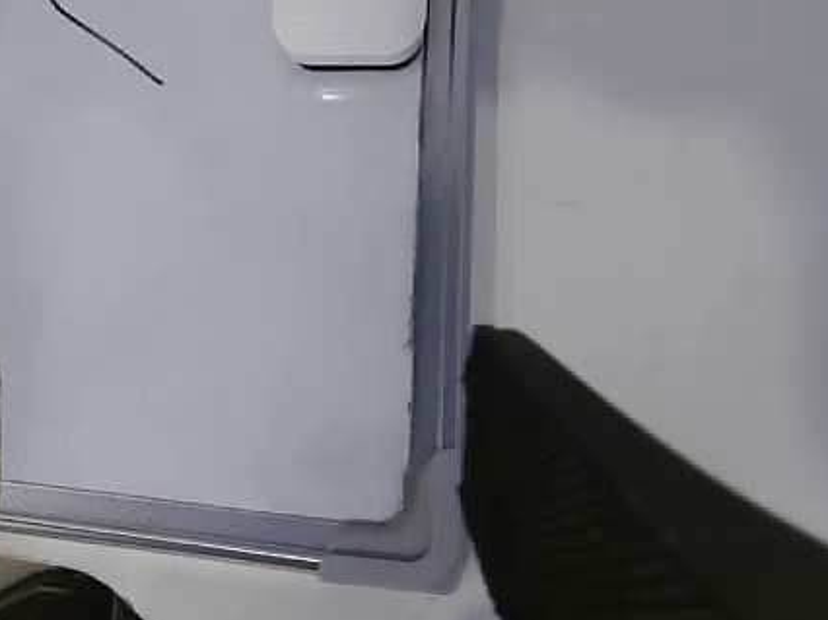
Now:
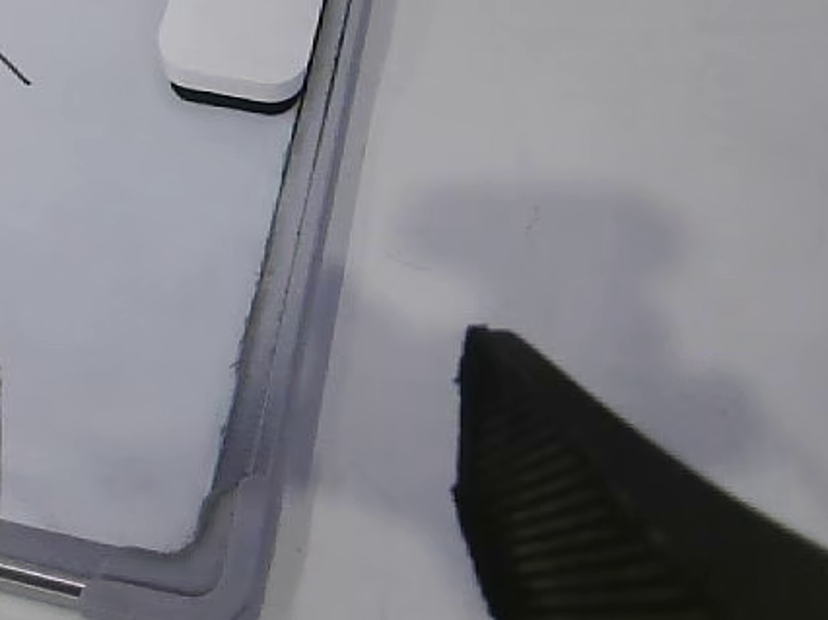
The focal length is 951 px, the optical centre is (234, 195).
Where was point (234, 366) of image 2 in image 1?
[407, 345]
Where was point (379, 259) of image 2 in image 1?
[527, 204]
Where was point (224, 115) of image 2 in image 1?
[350, 80]
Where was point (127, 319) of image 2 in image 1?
[304, 313]
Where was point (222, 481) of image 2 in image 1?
[417, 453]
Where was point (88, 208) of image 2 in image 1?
[246, 207]
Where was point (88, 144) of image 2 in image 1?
[231, 139]
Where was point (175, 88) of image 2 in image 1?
[299, 64]
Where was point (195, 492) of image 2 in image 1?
[395, 467]
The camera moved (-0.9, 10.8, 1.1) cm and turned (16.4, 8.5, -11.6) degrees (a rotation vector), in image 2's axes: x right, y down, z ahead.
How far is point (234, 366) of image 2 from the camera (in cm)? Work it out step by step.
Same point in image 1: (407, 345)
Lens distortion: small
Corrected for the turn = (407, 345) rotated by (-16.4, -8.5, 11.6) degrees = (208, 661)
Parallax in y = 661 - 366 = 295 px
Pixels from centre = 661 - 195 = 466 px
Depth = (focal length * move down - pixels from centre * move ahead) / parallax = (951 * 10.8 - 466 * 1.1) / 295 = (10270.8 - 512.6) / 295 = 9758.2 / 295 = 33.1 cm
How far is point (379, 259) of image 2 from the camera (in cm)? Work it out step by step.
Same point in image 1: (527, 204)
Lens distortion: small
Corrected for the turn = (527, 204) rotated by (-16.4, -8.5, 11.6) degrees = (354, 525)
Parallax in y = 525 - 259 = 266 px
Pixels from centre = 525 - 195 = 330 px
Depth = (focal length * move down - pixels from centre * move ahead) / parallax = (951 * 10.8 - 330 * 1.1) / 266 = (10270.8 - 363) / 266 = 9907.8 / 266 = 37.2 cm
